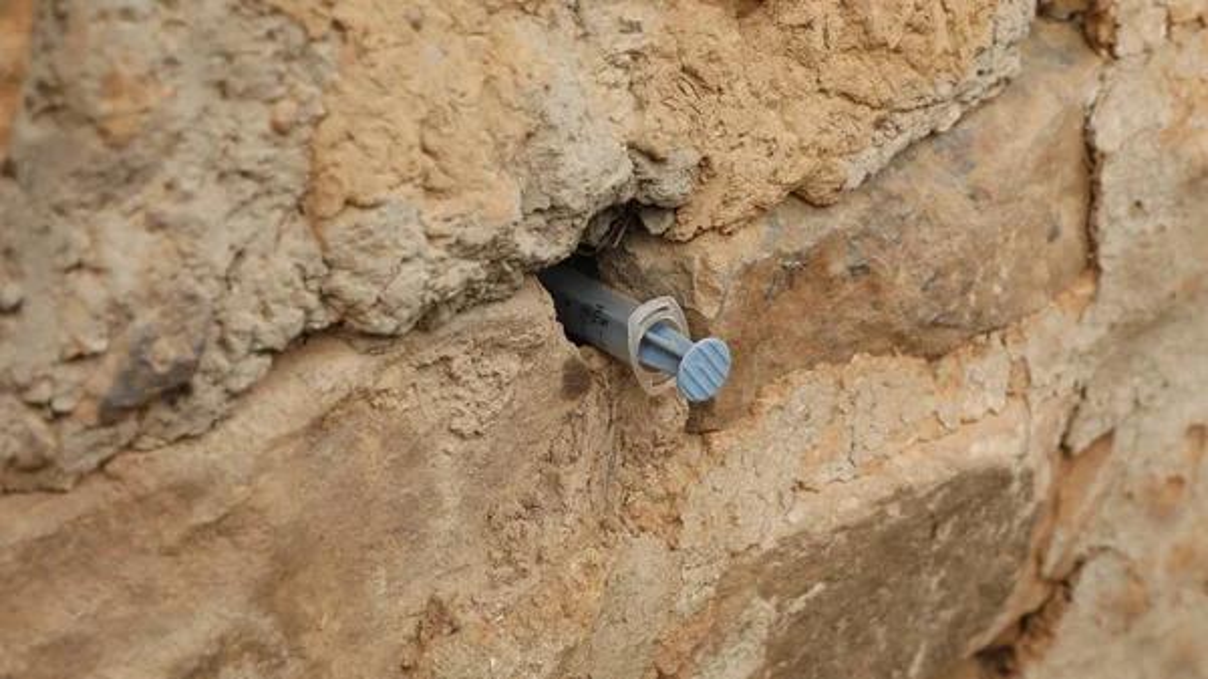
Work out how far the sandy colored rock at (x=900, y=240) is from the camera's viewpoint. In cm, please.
70.3 cm
